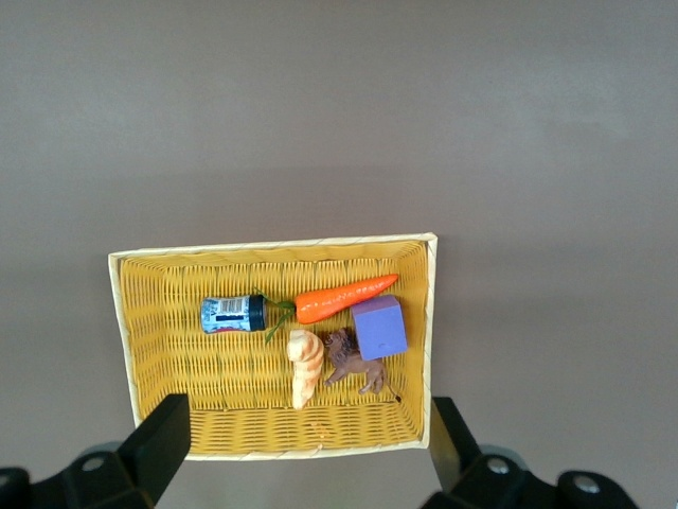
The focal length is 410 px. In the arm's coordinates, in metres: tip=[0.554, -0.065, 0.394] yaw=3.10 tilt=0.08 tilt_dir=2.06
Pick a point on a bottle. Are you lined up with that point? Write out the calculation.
Bottle: at (234, 313)
Going straight down, the gripper lands at: (318, 252)
Gap right in the image ≈ -0.107 m
Gap up in the image ≈ -0.076 m
Image right, in the arm's axes = (cos(yaw), sin(yaw)) = (cos(3.10), sin(3.10)) = (-0.999, 0.042)
Image up, in the arm's axes = (-sin(yaw), cos(yaw)) = (-0.042, -0.999)
Move = gap right · image right + gap up · image up = -0.107 · (-0.999, 0.042) + (-0.076) · (-0.042, -0.999) = (0.110, 0.071) m
Goal = tip + move = (0.554, -0.065) + (0.110, 0.071) = (0.664, 0.006) m
Length of the move = √(0.110² + 0.071²) = 0.131 m
Lined up (within 0.02 m)? 0.131 ≥ 0.02, so no
